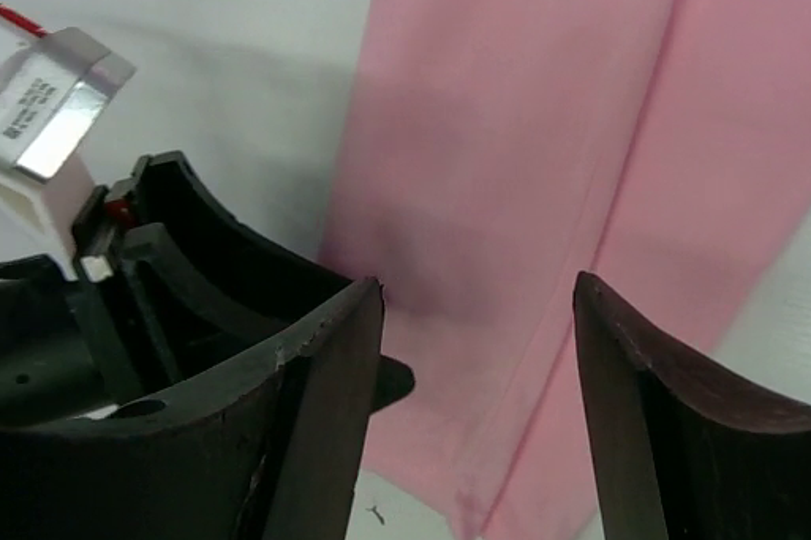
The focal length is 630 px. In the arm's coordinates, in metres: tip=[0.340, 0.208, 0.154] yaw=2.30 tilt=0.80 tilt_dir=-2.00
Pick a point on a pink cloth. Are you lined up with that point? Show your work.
Pink cloth: at (519, 60)
Spot straight below the gripper: (603, 210)
Gap right in the image: about -0.035 m
Gap up in the image: about 0.062 m
Image right, in the arm's axes = (cos(yaw), sin(yaw)) = (cos(2.30), sin(2.30)) = (-0.666, 0.746)
Image up, in the arm's axes = (-sin(yaw), cos(yaw)) = (-0.746, -0.666)
Move = gap right * image right + gap up * image up = -0.035 * (-0.666, 0.746) + 0.062 * (-0.746, -0.666) = (-0.023, -0.067) m
Goal = tip + move = (0.340, 0.208) + (-0.023, -0.067) = (0.317, 0.141) m
Distance to move = sqrt((-0.023)^2 + (-0.067)^2) = 0.071 m
Lined up (within 0.02 m)? 0.071 >= 0.02, so no
